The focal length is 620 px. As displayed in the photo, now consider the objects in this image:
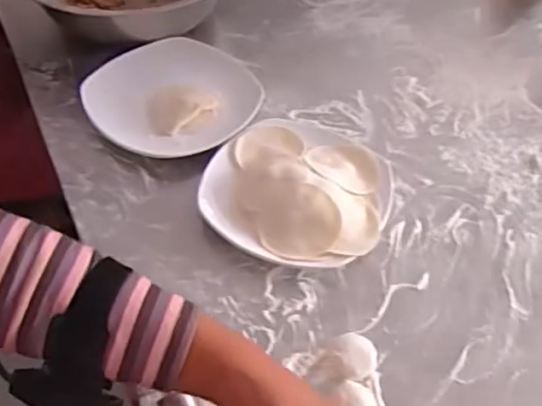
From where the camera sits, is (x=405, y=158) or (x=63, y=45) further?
(x=63, y=45)

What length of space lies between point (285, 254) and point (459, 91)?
337 mm

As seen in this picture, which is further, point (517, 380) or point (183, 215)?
point (183, 215)

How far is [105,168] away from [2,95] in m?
0.247

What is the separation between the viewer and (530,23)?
85.6cm

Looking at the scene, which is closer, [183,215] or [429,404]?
[429,404]

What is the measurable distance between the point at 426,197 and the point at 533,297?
14.2 cm

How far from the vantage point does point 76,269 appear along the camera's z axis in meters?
0.389

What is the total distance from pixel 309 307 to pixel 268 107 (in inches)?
10.20

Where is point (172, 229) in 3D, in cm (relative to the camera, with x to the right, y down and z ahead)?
(-9.3, 2.6, 59.1)

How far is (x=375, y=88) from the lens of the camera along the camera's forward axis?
0.739 m

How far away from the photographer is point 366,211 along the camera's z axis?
0.599m

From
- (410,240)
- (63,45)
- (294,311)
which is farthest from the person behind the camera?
(63,45)

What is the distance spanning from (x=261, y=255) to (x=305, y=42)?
334 millimetres

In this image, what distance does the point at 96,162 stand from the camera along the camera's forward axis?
0.650 m

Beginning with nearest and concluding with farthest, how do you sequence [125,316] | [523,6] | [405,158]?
[125,316], [405,158], [523,6]

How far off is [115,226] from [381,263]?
0.254 metres

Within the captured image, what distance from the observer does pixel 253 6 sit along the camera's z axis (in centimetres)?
84.7

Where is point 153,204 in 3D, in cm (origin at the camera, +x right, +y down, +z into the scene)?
(-11.6, 0.1, 61.2)

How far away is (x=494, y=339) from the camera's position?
1.747 ft

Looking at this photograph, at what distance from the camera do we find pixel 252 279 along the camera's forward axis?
565 millimetres

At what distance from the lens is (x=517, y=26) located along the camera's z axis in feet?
2.777

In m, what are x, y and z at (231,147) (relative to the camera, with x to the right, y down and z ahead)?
(-0.041, -0.058, 0.645)
